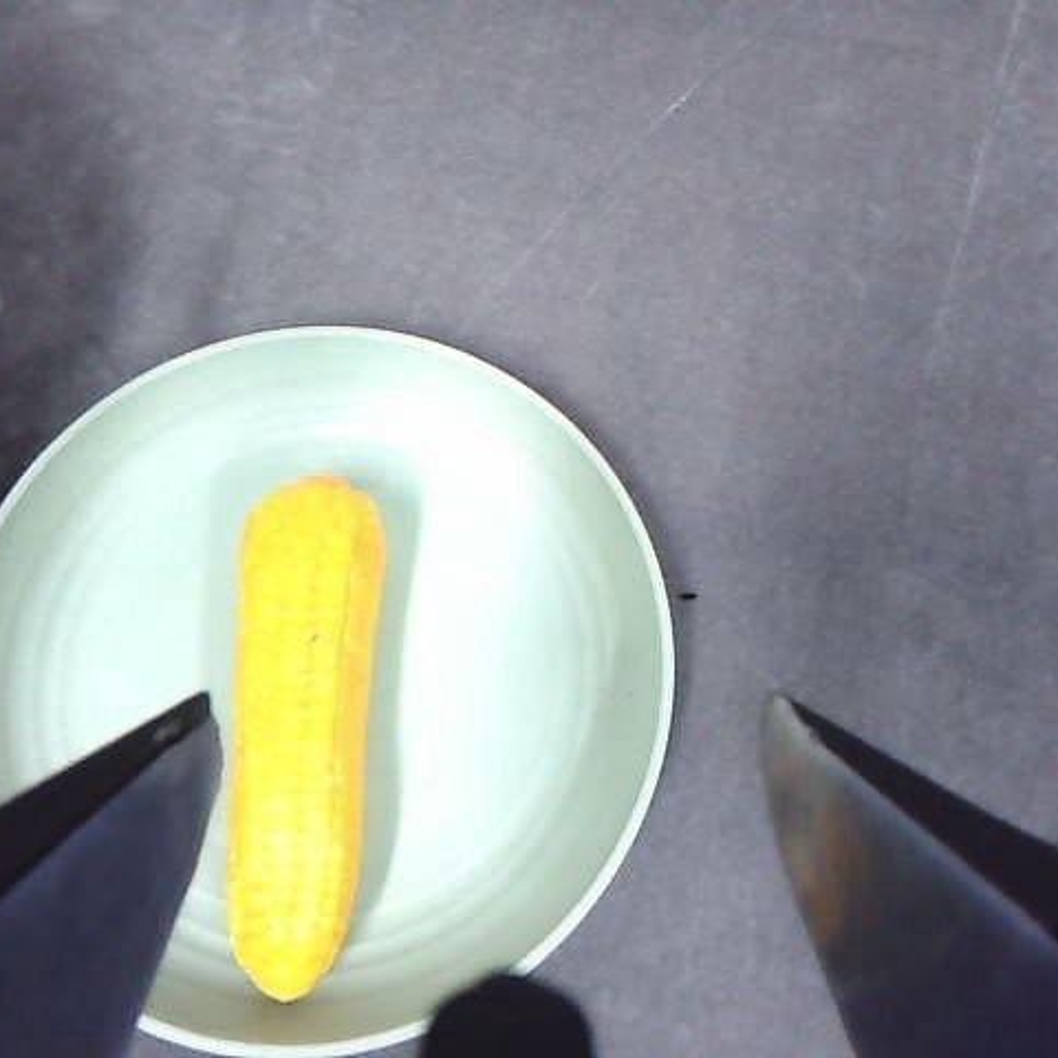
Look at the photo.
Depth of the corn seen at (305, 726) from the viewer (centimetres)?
The corn seen at (305, 726) sits about 25.5 cm away.

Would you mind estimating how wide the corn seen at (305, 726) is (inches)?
About 1.4 in, judging by the image.

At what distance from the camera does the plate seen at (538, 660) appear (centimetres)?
29.7 cm or so.

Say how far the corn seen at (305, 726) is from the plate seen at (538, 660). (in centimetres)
They're about 7.6 cm apart.

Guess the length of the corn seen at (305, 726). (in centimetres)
It measures roughly 13.7 cm.

